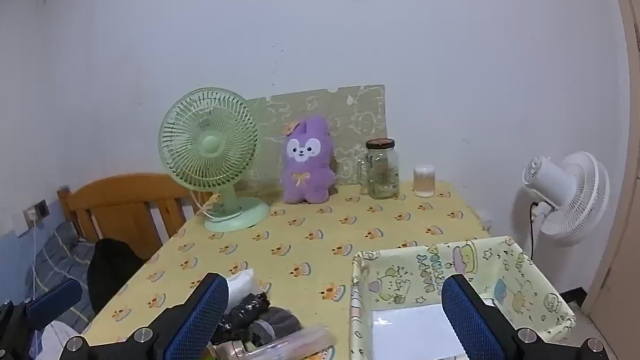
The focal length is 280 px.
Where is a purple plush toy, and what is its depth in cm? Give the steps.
Position in the image: (307, 177)
Edge pixels: (308, 117), (308, 202)
Size in pixels = 202 - 117 = 85 px
Actual size: about 22.5 cm
Depth = focal length * actual size / size in pixels = 280 * 22.5 / 85 = 74.1 cm
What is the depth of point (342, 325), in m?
0.33
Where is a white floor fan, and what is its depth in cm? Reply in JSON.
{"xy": [572, 189], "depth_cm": 54.8}
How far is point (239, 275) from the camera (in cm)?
32.9
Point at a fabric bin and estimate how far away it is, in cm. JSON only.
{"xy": [404, 276], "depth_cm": 30.1}
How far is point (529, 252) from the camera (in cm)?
70.1
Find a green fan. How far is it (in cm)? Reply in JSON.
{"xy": [207, 132], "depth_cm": 48.2}
